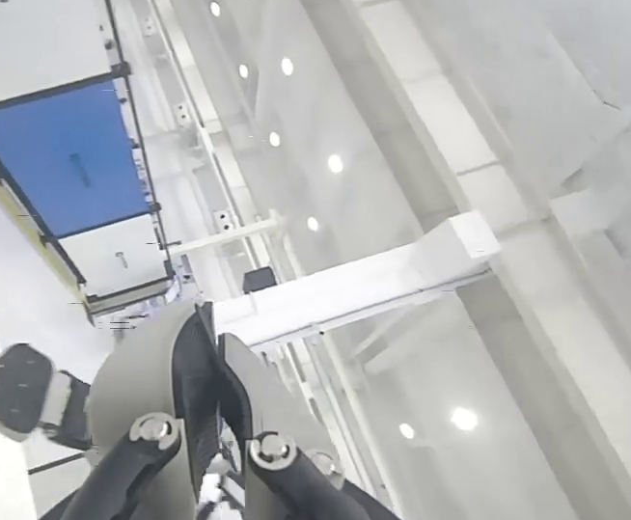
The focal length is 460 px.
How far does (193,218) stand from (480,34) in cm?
365.3

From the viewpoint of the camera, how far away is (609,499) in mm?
3036

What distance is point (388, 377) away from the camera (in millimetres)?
5137

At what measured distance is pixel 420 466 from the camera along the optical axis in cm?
474.7

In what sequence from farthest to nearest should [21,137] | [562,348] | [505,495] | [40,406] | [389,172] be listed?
1. [389,172]
2. [505,495]
3. [562,348]
4. [21,137]
5. [40,406]

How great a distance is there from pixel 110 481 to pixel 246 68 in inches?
268.10

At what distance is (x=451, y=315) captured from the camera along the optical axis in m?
4.17

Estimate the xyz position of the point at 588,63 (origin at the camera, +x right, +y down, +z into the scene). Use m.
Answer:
(1.426, -1.036, 2.925)

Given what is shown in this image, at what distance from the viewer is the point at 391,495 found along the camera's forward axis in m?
5.18

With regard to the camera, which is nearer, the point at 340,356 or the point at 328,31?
the point at 328,31

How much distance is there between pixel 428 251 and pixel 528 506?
7.121 ft

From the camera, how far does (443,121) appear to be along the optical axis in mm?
3644

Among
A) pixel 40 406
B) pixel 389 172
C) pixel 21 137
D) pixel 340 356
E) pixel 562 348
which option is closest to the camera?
pixel 40 406

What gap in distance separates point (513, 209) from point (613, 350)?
1.07 m

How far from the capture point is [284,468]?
7.9 cm

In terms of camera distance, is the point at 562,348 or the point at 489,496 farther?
the point at 489,496

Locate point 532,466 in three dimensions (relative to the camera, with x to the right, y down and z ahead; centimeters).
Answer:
(161.6, 156.9, 352.9)

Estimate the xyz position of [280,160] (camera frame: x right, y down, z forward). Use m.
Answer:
(-0.500, -1.313, 6.213)

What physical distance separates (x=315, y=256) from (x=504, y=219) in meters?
2.91

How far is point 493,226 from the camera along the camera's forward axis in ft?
10.98

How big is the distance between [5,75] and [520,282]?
10.386 ft

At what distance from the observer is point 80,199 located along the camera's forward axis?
308.1 cm
